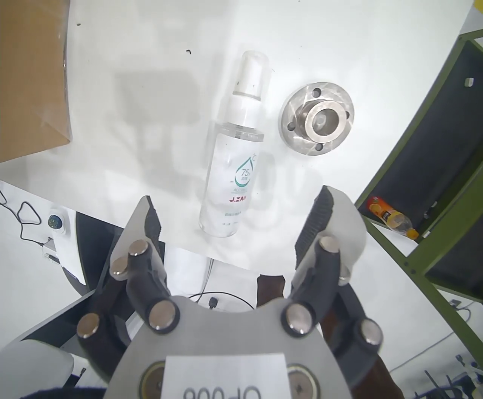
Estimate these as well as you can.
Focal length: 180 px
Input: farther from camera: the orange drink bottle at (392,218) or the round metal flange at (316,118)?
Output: the orange drink bottle
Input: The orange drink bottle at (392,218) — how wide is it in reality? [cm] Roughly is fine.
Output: 6 cm
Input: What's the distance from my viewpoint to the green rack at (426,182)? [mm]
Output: 641 mm
